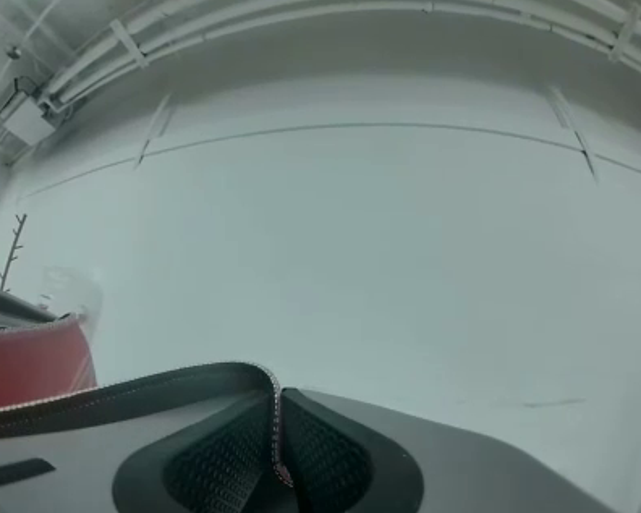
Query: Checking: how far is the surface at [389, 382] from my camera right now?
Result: 671 millimetres
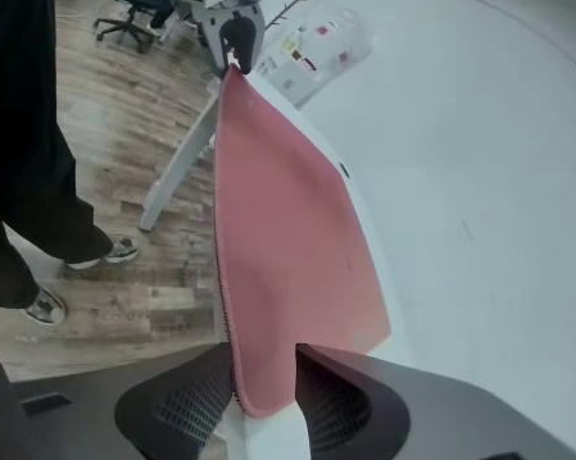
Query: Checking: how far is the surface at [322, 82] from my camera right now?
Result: 1099 millimetres
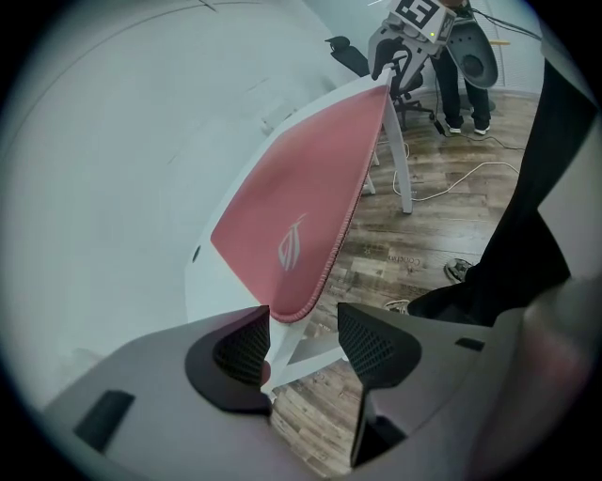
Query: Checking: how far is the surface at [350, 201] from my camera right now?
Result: 114 millimetres
